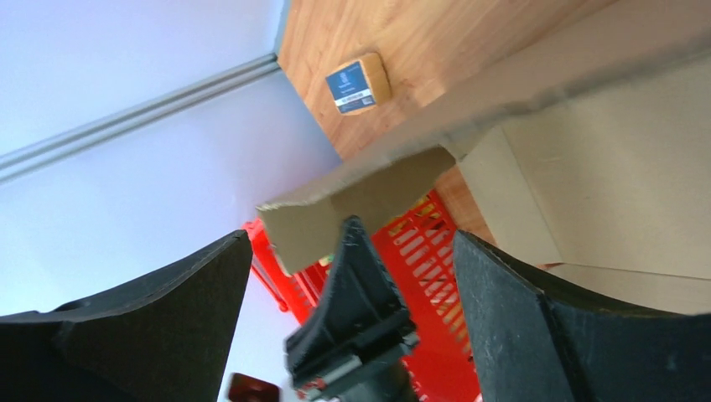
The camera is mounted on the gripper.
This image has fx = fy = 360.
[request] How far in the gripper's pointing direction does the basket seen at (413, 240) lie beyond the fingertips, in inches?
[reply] about 7.4 inches
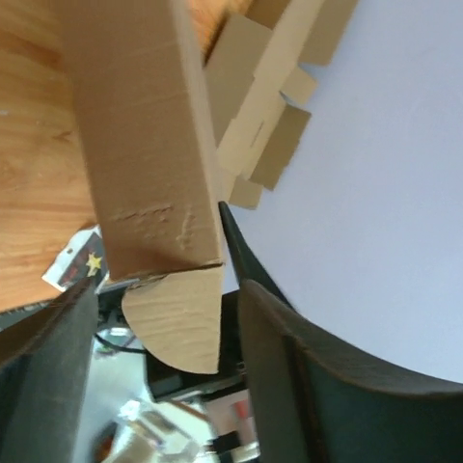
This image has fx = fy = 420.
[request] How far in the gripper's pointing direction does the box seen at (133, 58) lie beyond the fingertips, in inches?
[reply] about 4.0 inches
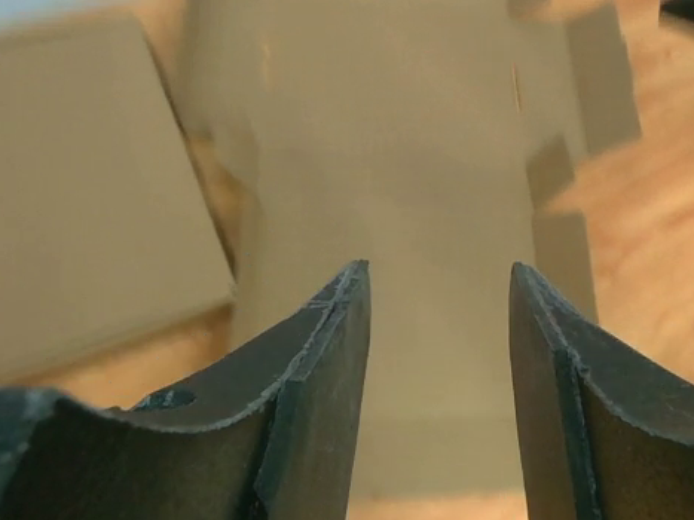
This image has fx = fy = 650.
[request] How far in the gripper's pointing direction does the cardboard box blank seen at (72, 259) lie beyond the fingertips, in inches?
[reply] about 6.5 inches
